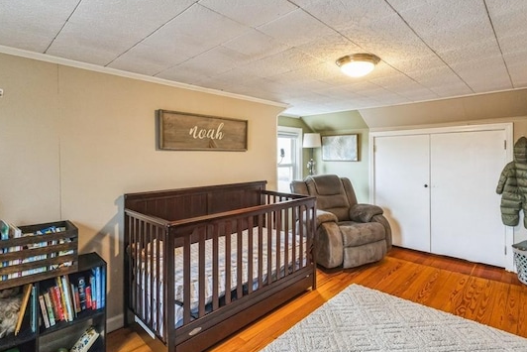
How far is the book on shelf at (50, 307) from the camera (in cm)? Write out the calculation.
Opposite edges: (45, 292), (53, 325)
Physical size ≈ 19.7 cm
Apparent size = sqrt((53 - 45)^2 + (325 - 292)^2) = 34 px
Focal length ≈ 290 px
Distance = focal length * physical size / apparent size = 290 * 19.7 / 34 = 168.0 cm
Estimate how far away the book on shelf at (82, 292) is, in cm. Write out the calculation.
Opposite edges: (81, 276), (84, 310)
Physical size ≈ 20.9 cm
Apparent size = sqrt((84 - 81)^2 + (310 - 276)^2) = 34 px
Distance = focal length * physical size / apparent size = 290 * 20.9 / 34 = 178.3 cm
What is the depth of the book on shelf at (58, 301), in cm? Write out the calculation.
Opposite edges: (53, 286), (61, 321)
Physical size ≈ 21.1 cm
Apparent size = sqrt((61 - 53)^2 + (321 - 286)^2) = 36 px
Distance = focal length * physical size / apparent size = 290 * 21.1 / 36 = 170.0 cm
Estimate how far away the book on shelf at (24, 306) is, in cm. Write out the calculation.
Opposite edges: (29, 283), (17, 335)
Physical size ≈ 29.5 cm
Apparent size = sqrt((29 - 17)^2 + (335 - 283)^2) = 53 px
Distance = focal length * physical size / apparent size = 290 * 29.5 / 53 = 161.4 cm
